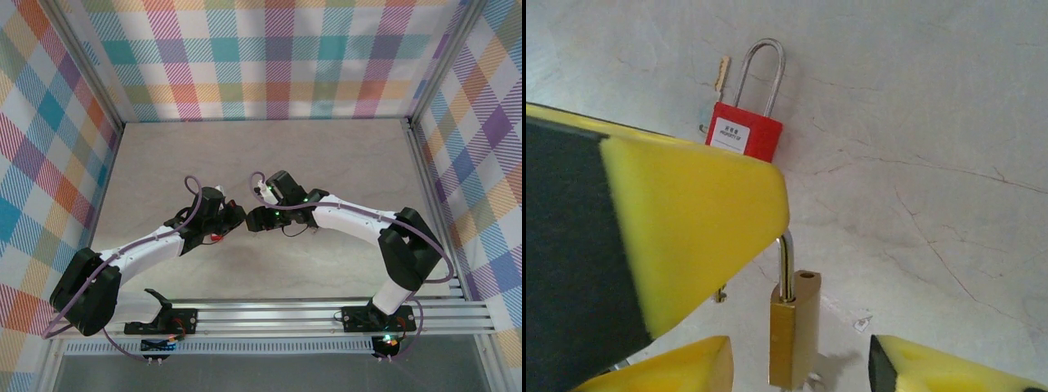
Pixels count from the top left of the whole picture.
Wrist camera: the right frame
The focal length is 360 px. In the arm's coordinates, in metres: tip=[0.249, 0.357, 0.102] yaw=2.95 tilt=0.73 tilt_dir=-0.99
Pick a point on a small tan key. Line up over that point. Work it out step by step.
Small tan key: pixel (723, 73)
Going straight down, the gripper lands at: (901, 299)
Error right in the image ≈ -0.110 m
Error up in the image ≈ 0.136 m
Image right, in the arm's axes = (cos(yaw), sin(yaw)) = (cos(2.95), sin(2.95)) = (-0.982, 0.190)
Image up, in the arm's axes = (-sin(yaw), cos(yaw)) = (-0.190, -0.982)
Move = error right * image right + error up * image up = -0.110 * (-0.982, 0.190) + 0.136 * (-0.190, -0.982) = (0.082, -0.154) m
Goal = tip + move = (0.249, 0.357) + (0.082, -0.154) = (0.331, 0.203) m
Distance to move = sqrt(0.082^2 + (-0.154)^2) = 0.174 m
Lined up before the move (within 0.02 m)? 0.174 >= 0.02, so no
